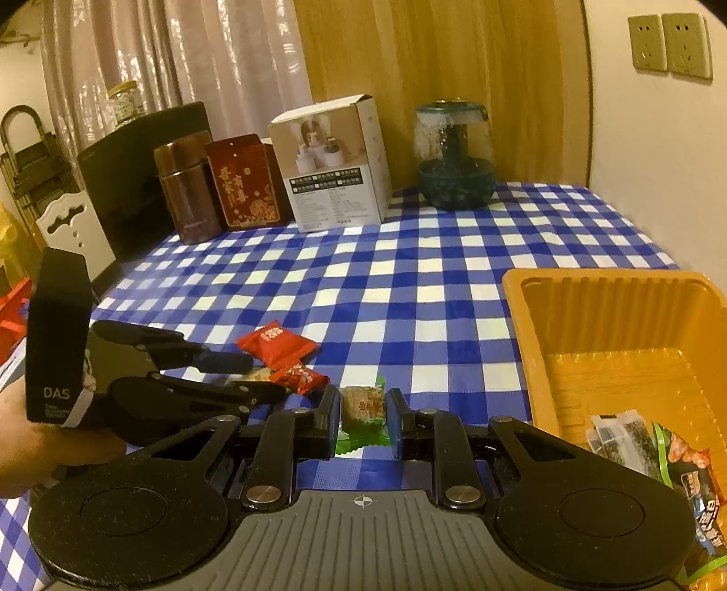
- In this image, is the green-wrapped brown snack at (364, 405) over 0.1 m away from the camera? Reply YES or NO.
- YES
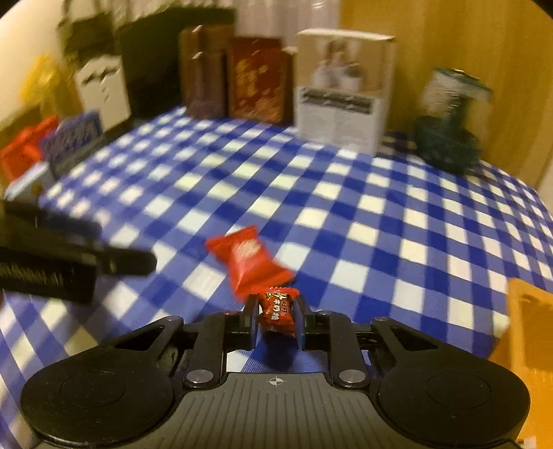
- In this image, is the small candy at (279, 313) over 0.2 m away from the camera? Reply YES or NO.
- NO
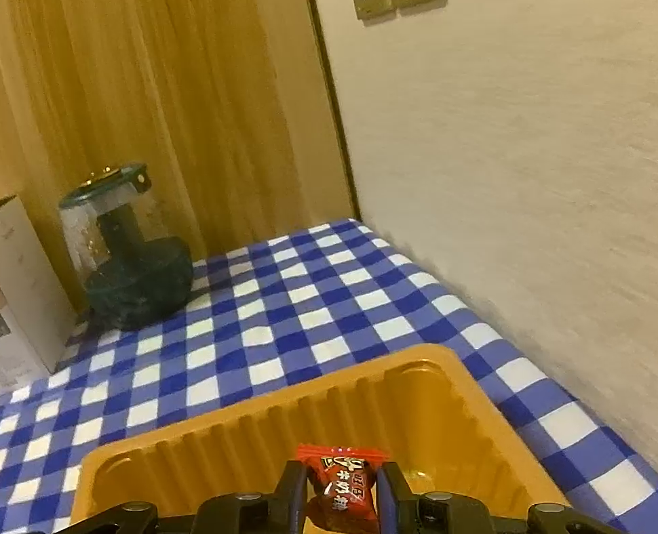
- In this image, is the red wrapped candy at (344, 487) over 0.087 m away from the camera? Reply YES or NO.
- YES
